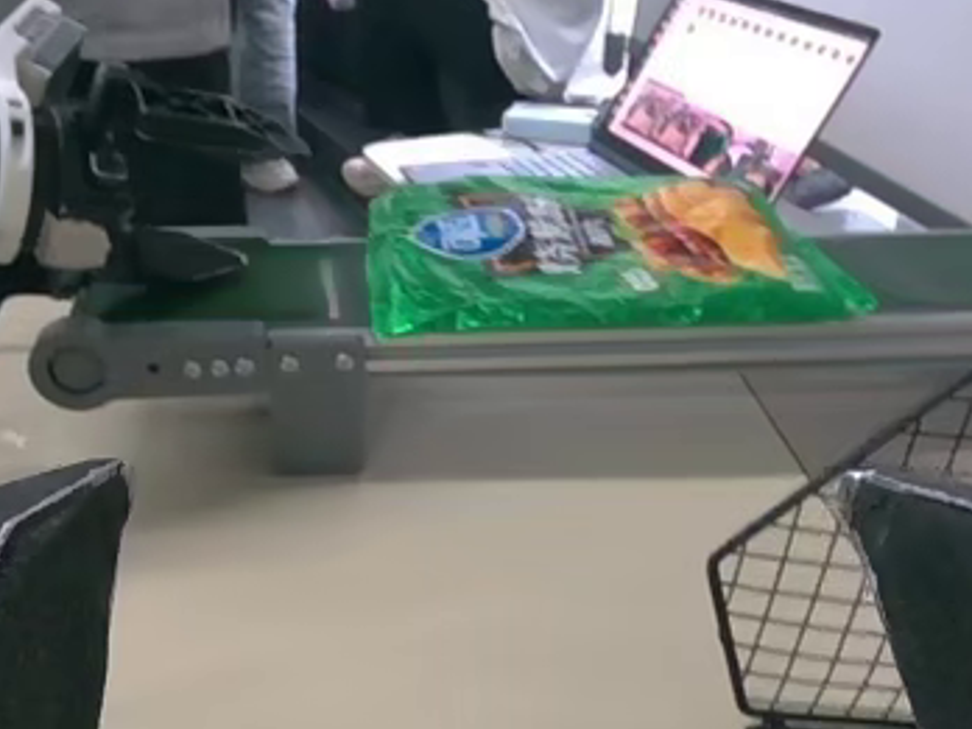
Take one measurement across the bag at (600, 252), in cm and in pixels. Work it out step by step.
Actual span ≈ 23.3 cm
Opposite edges: (369, 260), (813, 246)
Span in the image = sqrt((813 - 369)^2 + (260 - 246)^2) = 444 px
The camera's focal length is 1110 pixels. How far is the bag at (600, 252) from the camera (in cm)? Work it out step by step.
Distance = focal length * actual span / span in the image = 1110 * 23.3 / 444 = 58.2 cm
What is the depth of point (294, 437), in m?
0.49
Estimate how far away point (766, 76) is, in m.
1.06
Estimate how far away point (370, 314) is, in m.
0.50
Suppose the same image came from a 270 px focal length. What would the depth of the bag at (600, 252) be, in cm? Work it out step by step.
Distance = focal length * actual span / span in the image = 270 * 23.3 / 444 = 14.2 cm
